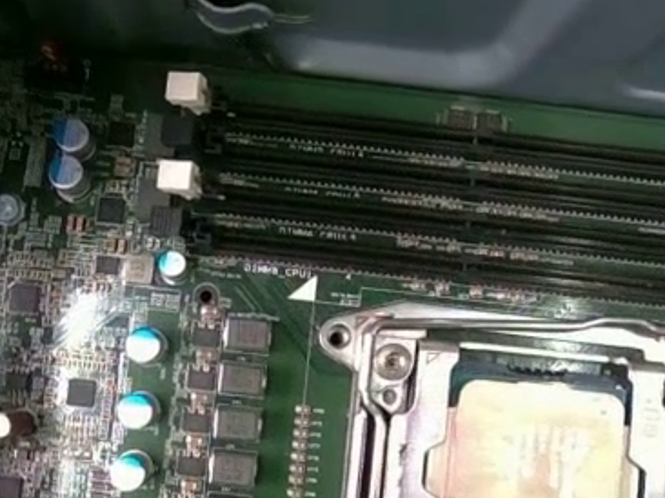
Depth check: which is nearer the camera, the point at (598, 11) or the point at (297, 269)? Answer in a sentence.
Of the point at (598, 11) and the point at (297, 269), the camera is closer to the point at (598, 11).

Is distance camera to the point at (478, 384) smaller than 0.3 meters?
yes

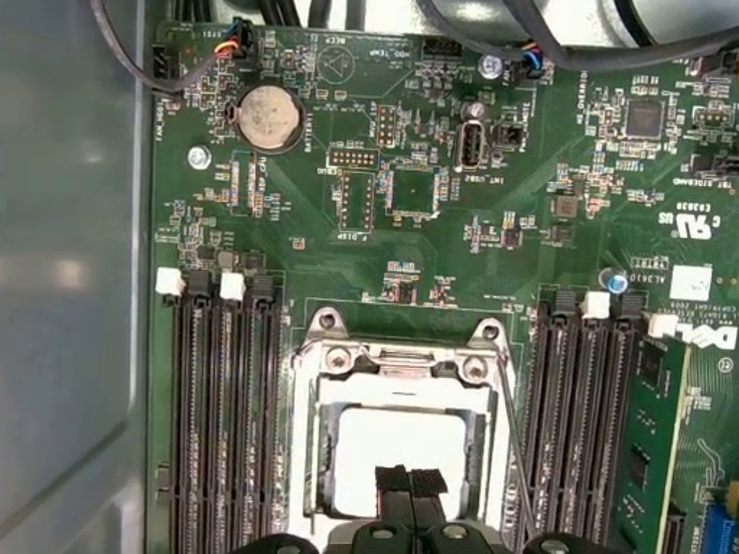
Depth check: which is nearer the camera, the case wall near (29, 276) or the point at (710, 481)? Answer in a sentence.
Of the case wall near (29, 276) and the point at (710, 481), the camera is closer to the case wall near (29, 276).

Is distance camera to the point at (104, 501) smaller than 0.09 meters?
no

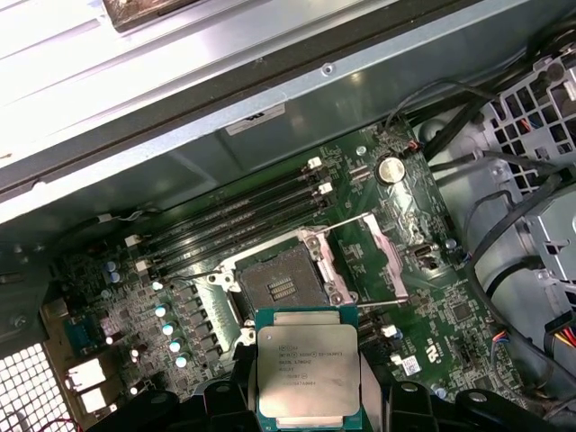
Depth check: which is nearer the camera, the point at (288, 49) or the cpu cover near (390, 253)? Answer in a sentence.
Of the point at (288, 49) and the cpu cover near (390, 253), the camera is closer to the point at (288, 49).

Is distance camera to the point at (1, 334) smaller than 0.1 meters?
no

